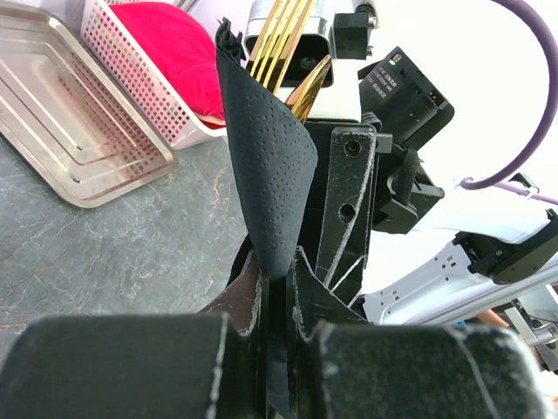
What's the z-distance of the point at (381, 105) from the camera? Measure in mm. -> roughly 237 mm
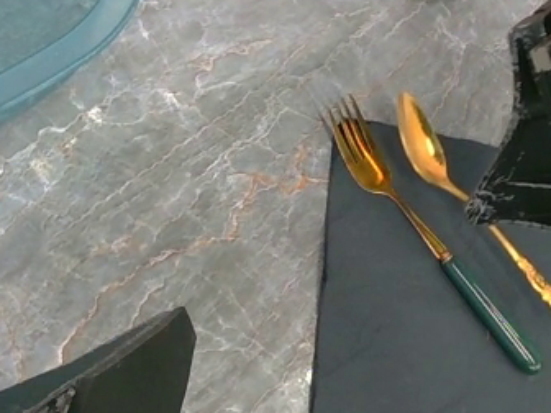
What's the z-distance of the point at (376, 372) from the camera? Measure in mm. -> roughly 331 mm
